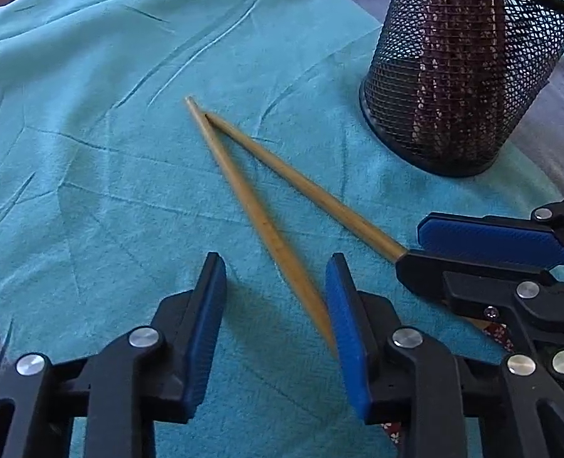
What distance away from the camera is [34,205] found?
0.13 m

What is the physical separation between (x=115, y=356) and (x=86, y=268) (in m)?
0.06

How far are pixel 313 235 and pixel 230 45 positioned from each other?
4.54 inches

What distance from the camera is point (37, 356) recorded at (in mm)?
69

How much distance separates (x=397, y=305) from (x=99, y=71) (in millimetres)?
170

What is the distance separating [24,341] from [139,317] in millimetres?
42

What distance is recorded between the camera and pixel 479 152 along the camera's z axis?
153mm

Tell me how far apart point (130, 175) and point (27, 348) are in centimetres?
7.6

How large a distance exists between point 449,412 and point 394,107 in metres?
0.13

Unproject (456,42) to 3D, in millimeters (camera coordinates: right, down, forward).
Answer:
(62, -63, 114)

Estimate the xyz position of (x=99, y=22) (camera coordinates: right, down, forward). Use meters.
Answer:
(-0.103, -0.112, 0.175)

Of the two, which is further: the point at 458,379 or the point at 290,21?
the point at 290,21

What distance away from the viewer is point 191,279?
0.411ft

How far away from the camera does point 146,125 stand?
0.504 feet

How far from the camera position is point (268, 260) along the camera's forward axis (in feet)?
0.43

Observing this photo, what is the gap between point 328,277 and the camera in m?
0.12

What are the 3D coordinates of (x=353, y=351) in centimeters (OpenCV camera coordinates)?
(1.6, 2.8, 8.3)

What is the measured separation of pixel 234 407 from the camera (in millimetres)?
108

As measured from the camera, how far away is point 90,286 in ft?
0.39

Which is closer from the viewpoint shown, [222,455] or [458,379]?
[458,379]

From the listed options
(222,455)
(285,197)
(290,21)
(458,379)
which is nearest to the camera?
(458,379)

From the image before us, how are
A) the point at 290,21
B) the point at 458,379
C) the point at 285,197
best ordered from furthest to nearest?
the point at 290,21 > the point at 285,197 > the point at 458,379

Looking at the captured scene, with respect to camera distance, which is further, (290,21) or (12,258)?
(290,21)
